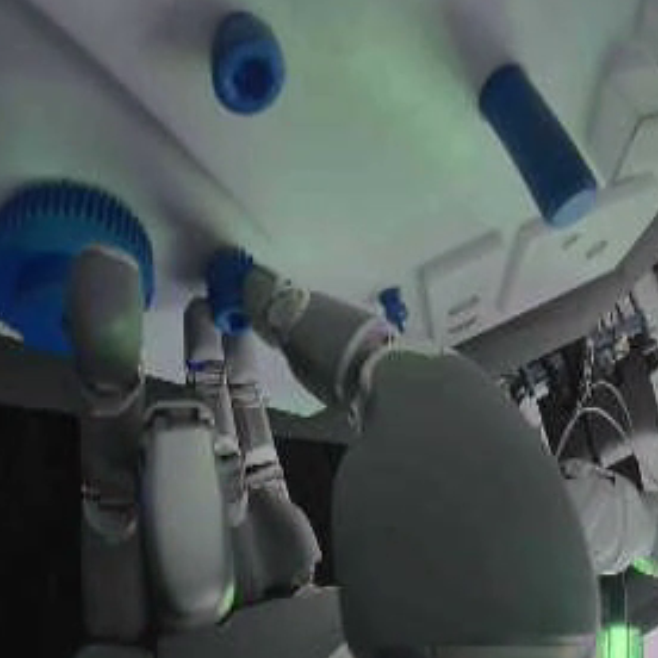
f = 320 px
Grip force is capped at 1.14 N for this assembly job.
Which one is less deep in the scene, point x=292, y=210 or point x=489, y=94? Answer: point x=489, y=94
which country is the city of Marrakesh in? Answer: Marrakesh is in Morocco.
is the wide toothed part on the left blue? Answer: Yes, it's blue
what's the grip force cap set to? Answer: The grip force cap is 1.14 N.
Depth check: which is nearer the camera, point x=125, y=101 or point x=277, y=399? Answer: point x=125, y=101
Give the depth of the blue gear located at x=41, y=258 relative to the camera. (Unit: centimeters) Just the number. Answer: 7.0
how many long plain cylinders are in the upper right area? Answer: Just one
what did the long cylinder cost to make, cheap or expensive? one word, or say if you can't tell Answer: Unknown
